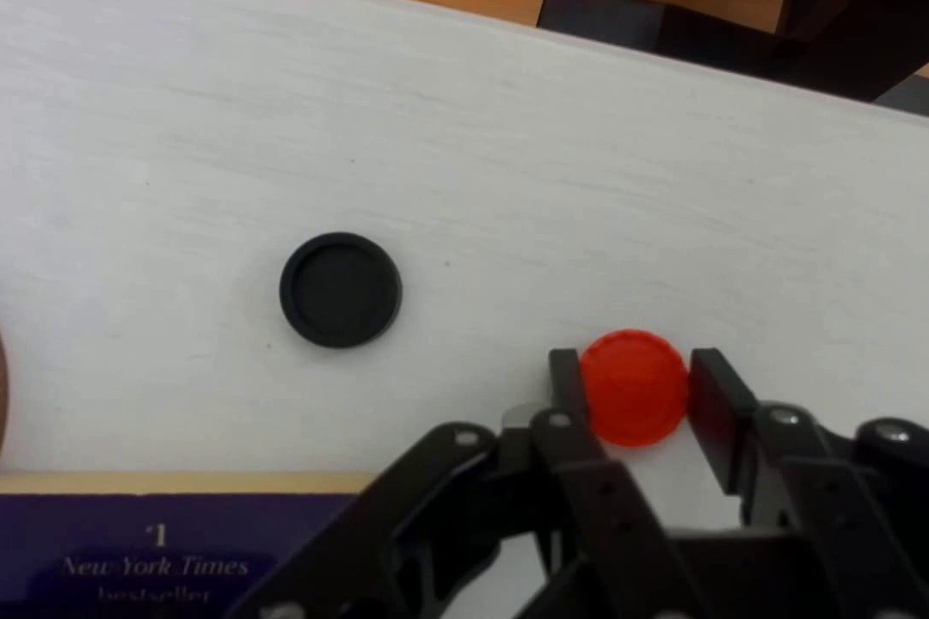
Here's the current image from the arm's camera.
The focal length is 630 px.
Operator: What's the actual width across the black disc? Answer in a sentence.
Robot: The true width of the black disc is 0.032 m.
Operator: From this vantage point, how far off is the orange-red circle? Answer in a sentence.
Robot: The camera is separated from the orange-red circle by 0.167 m.
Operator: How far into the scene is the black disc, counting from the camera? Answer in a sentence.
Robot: Relative to the camera, the black disc sits at a depth of 0.171 m.
